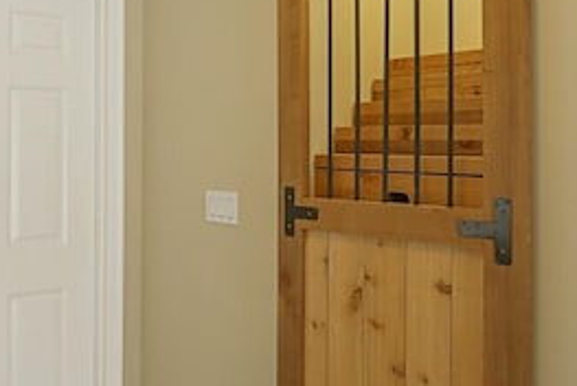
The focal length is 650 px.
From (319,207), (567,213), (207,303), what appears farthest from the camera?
(207,303)

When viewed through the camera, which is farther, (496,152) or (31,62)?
(31,62)

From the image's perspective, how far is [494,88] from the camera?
1.79 metres

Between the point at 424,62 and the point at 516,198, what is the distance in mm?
547

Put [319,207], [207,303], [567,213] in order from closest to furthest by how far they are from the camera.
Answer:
1. [567,213]
2. [319,207]
3. [207,303]

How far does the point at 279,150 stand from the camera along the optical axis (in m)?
2.26

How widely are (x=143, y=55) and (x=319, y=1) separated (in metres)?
0.95

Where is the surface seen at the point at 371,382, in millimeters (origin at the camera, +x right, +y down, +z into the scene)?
(219, 556, 2066)

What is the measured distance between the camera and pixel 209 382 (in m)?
2.60

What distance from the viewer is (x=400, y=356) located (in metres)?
2.00

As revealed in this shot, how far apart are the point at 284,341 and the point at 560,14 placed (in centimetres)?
125

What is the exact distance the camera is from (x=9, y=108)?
242cm

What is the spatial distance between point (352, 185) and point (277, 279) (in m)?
0.44

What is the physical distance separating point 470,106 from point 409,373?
0.77 m

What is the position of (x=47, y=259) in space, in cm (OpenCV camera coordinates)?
(-101, 29, 259)

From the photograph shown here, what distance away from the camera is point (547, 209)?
1.79 meters

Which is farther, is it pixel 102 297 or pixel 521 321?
pixel 102 297

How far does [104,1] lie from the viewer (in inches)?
105

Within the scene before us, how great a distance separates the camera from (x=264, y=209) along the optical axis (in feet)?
7.76

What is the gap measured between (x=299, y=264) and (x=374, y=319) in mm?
299

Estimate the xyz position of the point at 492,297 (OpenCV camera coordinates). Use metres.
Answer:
(0.48, 0.25, 1.81)

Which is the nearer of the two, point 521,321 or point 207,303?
point 521,321

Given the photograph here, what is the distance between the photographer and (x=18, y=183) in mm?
2471
